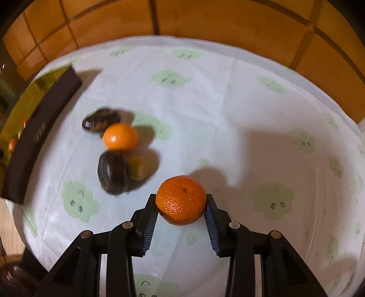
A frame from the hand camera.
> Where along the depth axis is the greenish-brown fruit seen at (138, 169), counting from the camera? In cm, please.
13.1 centimetres, roughly.
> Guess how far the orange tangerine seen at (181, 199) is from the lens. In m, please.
Estimated at 0.095 metres.
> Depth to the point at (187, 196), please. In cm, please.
It's roughly 9.7 centimetres from the lens.
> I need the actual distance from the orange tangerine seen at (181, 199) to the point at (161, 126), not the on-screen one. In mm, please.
I get 103 millimetres.
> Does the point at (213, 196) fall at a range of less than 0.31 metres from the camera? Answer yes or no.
Yes.
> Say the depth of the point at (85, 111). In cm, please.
Estimated at 18.7 centimetres.
